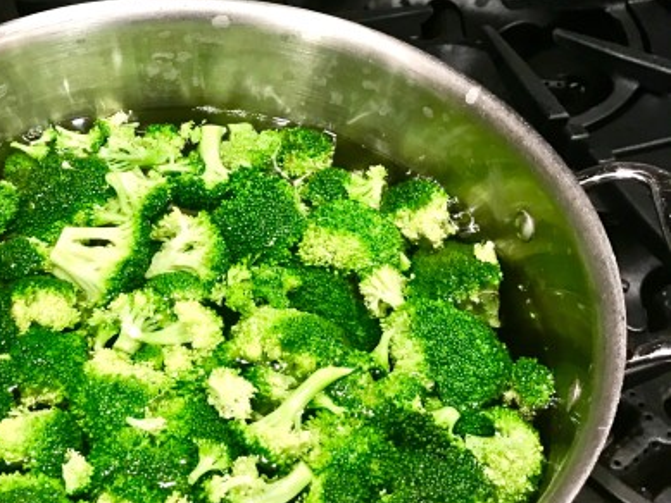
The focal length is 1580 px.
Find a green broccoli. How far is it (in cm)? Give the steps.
Location: (111, 238)
Edge pixels: (78, 286), (154, 178)
Apparent size = sqrt((154 - 78)^2 + (286 - 178)^2) = 132 px
Physical size: about 5.9 cm
Depth = focal length * physical size / apparent size = 1580 * 5.9 / 132 = 70.6 cm
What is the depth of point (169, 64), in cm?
74.8
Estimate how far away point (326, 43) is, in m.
0.72
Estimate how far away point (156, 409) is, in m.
0.64
